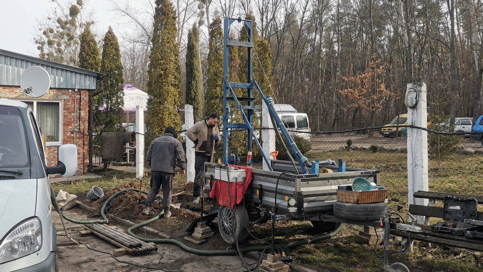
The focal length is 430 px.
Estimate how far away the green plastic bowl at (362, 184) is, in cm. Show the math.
Opposite edges: (351, 185), (375, 184)
True size ≈ 30.0 cm
Size in the image = √((375 − 351)² + (185 − 184)²) = 24 px
Distance = focal length × true size ÷ size in the image = 430 × 30.0 ÷ 24 = 537.5 cm
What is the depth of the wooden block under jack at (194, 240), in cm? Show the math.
Opposite edges: (184, 236), (206, 241)
True size ≈ 35.0 cm
Size in the image = √((206 − 184)² + (241 − 236)²) = 23 px
Distance = focal length × true size ÷ size in the image = 430 × 35.0 ÷ 23 = 654.3 cm
